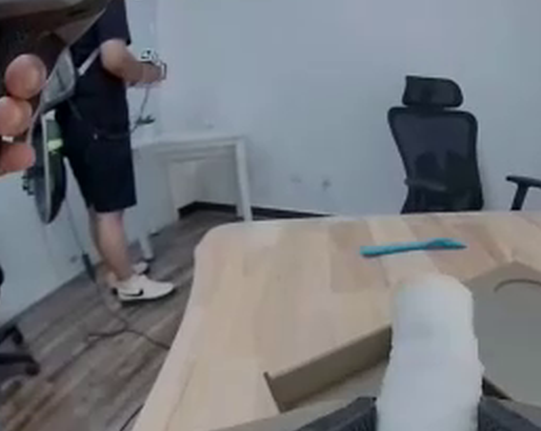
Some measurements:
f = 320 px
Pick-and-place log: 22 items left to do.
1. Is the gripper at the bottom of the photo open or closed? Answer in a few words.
Closed around a white object
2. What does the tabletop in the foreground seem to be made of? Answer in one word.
Wood
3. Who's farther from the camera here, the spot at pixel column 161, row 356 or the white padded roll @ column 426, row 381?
The spot at pixel column 161, row 356 is the more distant one.
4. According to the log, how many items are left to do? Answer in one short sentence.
There are 22 items left to do.
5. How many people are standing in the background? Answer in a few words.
Just one person
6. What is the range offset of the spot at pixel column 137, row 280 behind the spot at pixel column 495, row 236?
4.8 ft more distance.
